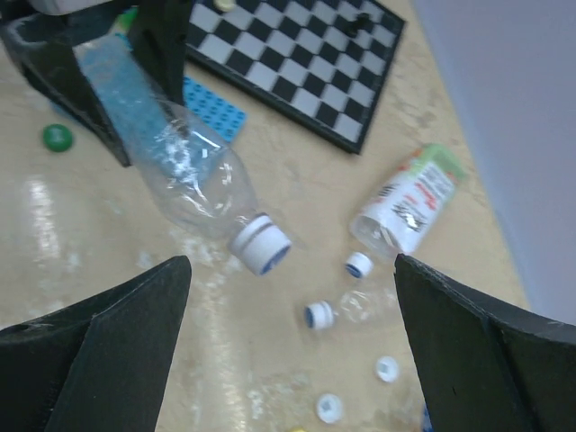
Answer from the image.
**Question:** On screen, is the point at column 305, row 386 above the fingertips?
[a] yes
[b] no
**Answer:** b

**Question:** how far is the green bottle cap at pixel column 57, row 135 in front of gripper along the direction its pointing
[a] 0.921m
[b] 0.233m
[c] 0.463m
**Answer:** b

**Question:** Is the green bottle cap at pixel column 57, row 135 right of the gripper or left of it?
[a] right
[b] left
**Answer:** b

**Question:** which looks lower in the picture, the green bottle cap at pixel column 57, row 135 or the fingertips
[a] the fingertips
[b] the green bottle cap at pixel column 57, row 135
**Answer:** a

